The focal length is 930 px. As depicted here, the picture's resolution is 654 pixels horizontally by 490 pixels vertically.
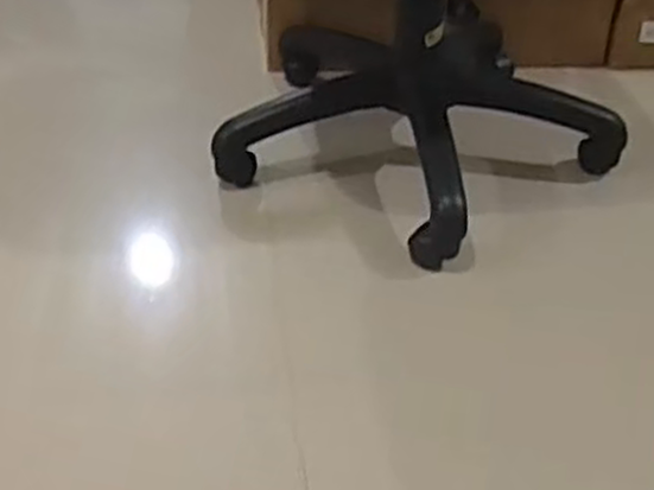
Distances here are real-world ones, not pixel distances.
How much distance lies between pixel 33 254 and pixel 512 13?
87.2cm

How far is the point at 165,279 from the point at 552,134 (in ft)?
1.992

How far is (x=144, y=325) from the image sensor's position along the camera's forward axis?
1123 millimetres

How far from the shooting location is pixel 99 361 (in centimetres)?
107.2

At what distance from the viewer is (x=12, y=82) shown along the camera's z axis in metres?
1.638

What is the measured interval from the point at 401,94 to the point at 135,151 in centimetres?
44.7

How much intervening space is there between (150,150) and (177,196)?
160 mm

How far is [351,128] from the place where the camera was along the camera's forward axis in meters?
1.450

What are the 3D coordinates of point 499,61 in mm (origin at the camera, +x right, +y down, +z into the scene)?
(288, -308, 1552)

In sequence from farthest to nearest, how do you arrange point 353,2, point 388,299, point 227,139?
point 353,2 > point 227,139 > point 388,299

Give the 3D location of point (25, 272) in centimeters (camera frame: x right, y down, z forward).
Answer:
(-38.2, 3.4, 118.8)

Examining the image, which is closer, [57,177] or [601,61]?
[57,177]

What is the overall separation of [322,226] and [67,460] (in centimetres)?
48.4

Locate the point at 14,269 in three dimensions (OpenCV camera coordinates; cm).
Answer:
(-39.6, 3.1, 119.0)

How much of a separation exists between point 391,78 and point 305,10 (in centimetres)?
32.3

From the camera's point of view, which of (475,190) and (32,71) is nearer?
(475,190)

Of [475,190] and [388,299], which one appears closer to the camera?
[388,299]

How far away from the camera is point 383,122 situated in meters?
1.469

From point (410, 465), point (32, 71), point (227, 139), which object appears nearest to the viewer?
point (410, 465)

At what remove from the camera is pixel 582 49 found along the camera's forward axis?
159.8cm

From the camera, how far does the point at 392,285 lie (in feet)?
3.895

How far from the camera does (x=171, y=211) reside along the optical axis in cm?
131.1

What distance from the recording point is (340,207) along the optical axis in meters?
1.329
